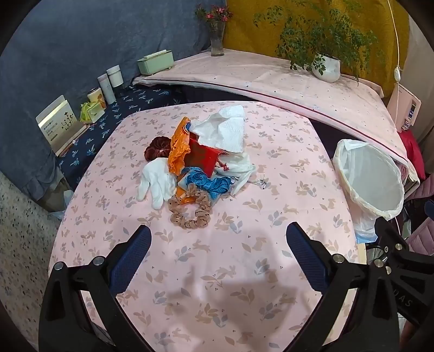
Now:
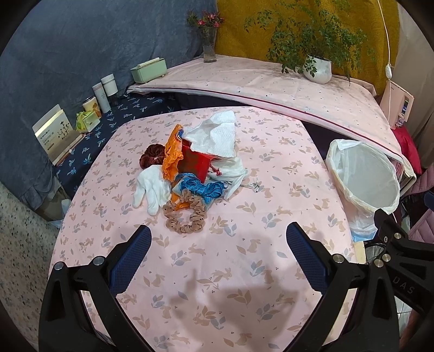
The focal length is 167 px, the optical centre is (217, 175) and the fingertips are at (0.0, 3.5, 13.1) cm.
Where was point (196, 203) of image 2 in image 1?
[202, 198]
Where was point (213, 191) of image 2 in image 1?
[220, 186]
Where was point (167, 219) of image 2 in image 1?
[172, 213]
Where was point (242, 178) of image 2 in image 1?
[250, 174]
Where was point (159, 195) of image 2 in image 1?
[164, 189]
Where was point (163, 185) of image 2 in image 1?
[168, 178]
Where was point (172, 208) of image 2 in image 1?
[177, 202]
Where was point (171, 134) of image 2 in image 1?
[178, 127]
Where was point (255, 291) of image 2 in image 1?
[258, 290]
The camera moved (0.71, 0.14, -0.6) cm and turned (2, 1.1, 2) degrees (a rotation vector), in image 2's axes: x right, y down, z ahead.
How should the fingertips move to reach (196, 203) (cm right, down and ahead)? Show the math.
Same point in image 1: (202, 198)
Lens distortion: small
With the camera's turn undone = (202, 198) rotated by (-2, -1.1, -2) degrees = (200, 205)
Disparity in x = 200 - 196 = 4 px, too small to triangulate
Estimated depth ≈ 27.8 cm
Right of the camera = (x - centre x) · depth / focal length = (196 - 217) · 27.8 / 167 = -3.5 cm
Down from the camera = (y - centre y) · depth / focal length = (203 - 175) · 27.8 / 167 = 4.7 cm
Offset = (right, down, depth) - fingertips = (-3.5, 4.7, 27.8) - (0.0, 3.5, 13.1) = (-3.5, 1.2, 14.7) cm
Between the fingers? no
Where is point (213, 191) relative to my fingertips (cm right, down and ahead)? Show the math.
Same point in image 1: (220, 186)
Lens distortion: small
With the camera's turn undone = (220, 186) rotated by (-2, -1.1, -2) degrees = (217, 192)
Disparity in x = 217 - 213 = 4 px, too small to triangulate
Estimated depth ≈ 29.0 cm
Right of the camera = (x - centre x) · depth / focal length = (213 - 217) · 29.0 / 167 = -0.7 cm
Down from the camera = (y - centre y) · depth / focal length = (191 - 175) · 29.0 / 167 = 2.8 cm
Offset = (right, down, depth) - fingertips = (-0.7, 2.8, 29.0) - (0.0, 3.5, 13.1) = (-0.7, -0.7, 15.9) cm
Between the fingers? no
